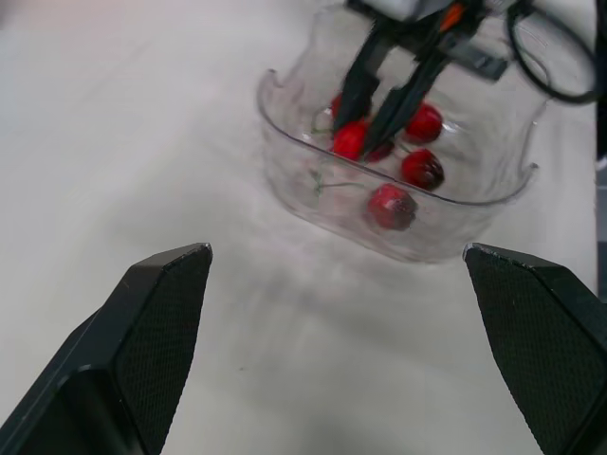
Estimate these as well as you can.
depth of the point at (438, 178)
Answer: 0.252 metres
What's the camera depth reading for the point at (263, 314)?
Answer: 0.203 metres
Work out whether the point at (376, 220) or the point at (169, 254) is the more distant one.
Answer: the point at (376, 220)
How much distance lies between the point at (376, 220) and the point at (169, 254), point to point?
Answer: 0.171 metres
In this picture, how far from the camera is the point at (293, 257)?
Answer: 0.225 metres
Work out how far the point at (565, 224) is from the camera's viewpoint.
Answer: 0.255 metres
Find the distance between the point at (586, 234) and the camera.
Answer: 0.252 metres
